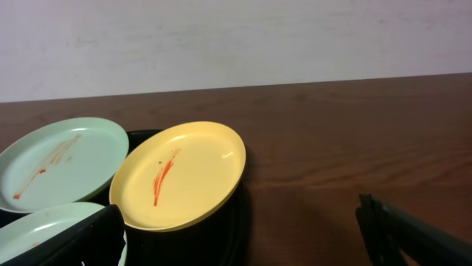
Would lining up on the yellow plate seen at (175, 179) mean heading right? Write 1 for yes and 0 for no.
0

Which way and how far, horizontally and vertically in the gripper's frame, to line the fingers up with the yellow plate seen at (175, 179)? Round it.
It's 3 in to the left and 5 in down in the gripper's frame.

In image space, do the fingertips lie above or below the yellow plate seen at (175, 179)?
The fingertips appear below the yellow plate seen at (175, 179) in the image.

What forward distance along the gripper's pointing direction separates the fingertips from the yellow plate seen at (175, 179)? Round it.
8 in from the fingertips.

